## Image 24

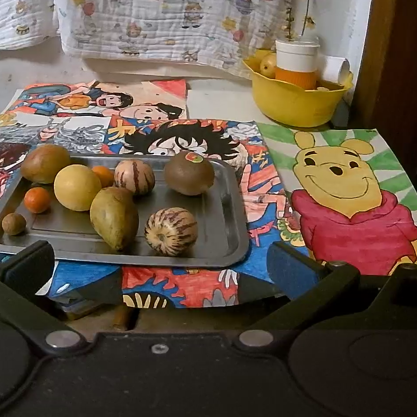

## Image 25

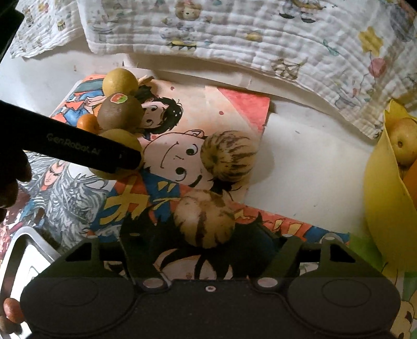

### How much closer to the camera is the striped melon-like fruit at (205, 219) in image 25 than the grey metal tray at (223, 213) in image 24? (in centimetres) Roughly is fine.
26 cm.

